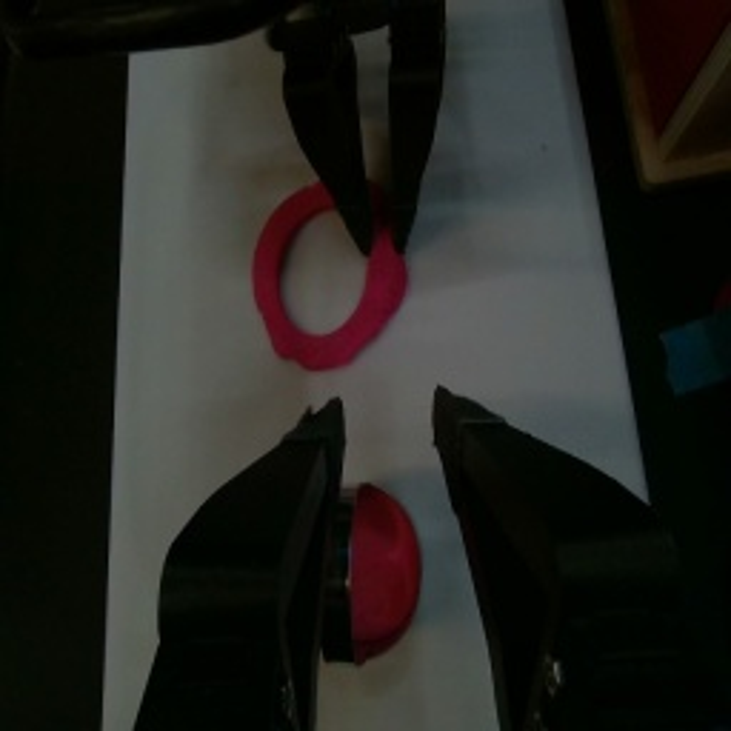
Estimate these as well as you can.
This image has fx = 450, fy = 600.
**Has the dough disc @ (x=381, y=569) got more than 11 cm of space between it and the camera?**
yes

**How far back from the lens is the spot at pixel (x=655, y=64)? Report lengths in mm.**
approximately 224 mm

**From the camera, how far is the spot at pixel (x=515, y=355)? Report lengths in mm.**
approximately 227 mm

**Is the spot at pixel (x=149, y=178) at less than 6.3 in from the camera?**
no

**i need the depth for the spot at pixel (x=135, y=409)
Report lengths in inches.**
approximately 9.9 in

